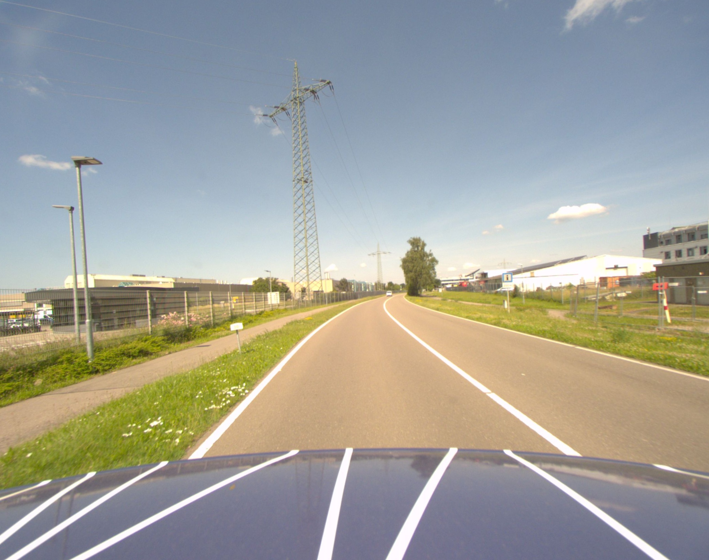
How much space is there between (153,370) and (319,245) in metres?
52.8

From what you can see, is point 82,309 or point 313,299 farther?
point 313,299

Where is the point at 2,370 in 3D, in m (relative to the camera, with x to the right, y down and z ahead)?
(-7.16, 1.84, 6.07)

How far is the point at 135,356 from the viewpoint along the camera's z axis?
884cm

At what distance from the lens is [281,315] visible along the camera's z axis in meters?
26.9

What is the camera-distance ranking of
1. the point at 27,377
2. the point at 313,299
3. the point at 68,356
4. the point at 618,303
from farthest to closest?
the point at 313,299
the point at 618,303
the point at 68,356
the point at 27,377

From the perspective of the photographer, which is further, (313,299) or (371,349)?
(313,299)

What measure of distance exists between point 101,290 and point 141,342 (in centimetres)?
2752

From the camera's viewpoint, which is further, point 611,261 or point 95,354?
point 611,261

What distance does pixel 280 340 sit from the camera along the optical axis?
34.7 feet

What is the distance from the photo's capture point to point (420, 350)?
8.49 m

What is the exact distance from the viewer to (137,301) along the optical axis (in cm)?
1015

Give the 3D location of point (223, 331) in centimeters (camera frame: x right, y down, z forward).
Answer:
(-655, 258, 1516)

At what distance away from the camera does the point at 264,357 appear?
7911mm

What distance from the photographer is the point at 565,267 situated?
2667 inches

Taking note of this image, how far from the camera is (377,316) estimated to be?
2015cm

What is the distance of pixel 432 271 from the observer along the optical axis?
259 ft

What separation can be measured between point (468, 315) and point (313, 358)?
1225cm

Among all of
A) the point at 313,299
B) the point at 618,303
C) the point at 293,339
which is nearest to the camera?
the point at 293,339

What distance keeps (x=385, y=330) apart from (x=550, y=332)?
580cm

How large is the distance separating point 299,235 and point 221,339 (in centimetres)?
4687

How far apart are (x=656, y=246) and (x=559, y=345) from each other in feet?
333

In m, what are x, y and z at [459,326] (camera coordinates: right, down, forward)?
(4.69, 2.07, 13.77)
